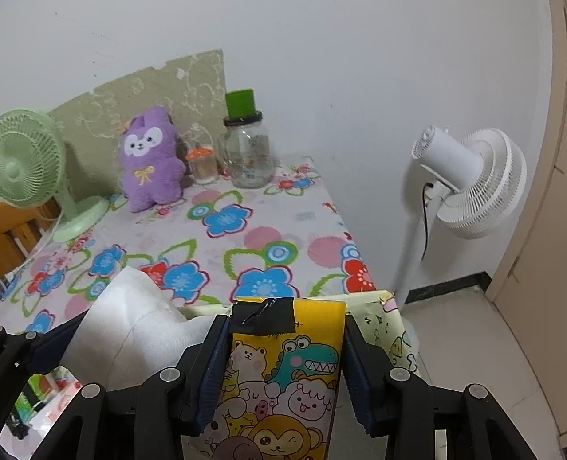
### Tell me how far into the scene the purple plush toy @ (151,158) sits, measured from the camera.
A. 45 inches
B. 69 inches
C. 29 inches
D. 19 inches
D

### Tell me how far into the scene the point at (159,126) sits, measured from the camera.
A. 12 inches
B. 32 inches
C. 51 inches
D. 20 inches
D

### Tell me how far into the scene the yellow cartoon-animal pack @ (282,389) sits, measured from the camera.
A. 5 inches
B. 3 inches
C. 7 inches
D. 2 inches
B

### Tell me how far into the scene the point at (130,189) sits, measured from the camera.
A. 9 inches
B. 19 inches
B

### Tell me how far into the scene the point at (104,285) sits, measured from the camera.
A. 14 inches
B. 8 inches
A

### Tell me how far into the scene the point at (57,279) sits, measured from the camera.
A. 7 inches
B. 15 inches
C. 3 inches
B

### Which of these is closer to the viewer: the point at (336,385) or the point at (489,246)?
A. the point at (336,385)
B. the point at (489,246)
A

